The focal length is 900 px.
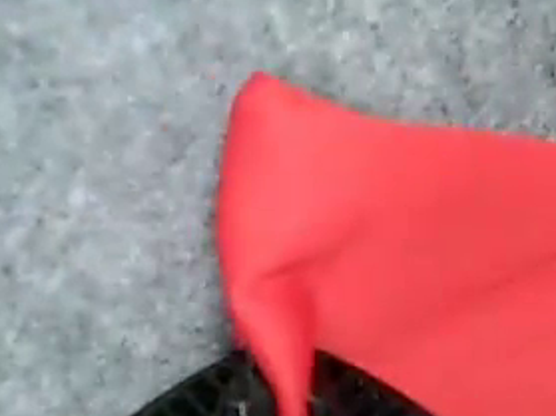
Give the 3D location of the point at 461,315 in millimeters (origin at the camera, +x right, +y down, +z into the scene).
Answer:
(26, 16, 129)

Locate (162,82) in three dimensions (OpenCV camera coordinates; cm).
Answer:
(-1.5, -1.6, 11.9)

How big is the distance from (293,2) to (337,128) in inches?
0.71

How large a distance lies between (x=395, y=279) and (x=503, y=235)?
17 mm

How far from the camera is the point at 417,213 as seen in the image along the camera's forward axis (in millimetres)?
125

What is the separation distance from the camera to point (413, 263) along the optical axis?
0.127 metres

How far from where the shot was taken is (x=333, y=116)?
12.3 cm

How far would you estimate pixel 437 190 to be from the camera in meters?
0.125

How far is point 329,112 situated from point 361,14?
15 millimetres

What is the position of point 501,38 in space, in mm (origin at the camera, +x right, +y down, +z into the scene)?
(32, -25, 131)

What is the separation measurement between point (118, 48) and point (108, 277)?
0.029 meters

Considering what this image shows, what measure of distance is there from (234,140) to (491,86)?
39 mm

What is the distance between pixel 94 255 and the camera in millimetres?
119

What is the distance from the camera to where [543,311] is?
0.132 m

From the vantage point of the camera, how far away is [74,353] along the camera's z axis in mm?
119

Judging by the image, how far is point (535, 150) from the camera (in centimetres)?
12.8

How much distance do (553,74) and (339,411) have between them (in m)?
0.060

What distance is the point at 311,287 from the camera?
12.3cm
